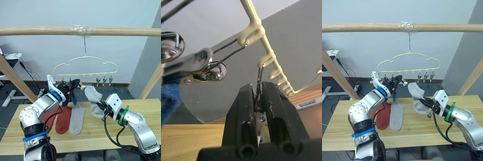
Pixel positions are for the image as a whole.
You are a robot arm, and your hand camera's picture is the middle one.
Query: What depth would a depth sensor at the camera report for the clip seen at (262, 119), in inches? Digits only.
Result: 3.5
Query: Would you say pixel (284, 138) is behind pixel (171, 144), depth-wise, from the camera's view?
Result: No
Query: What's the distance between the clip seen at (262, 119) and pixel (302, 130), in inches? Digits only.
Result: 1.3
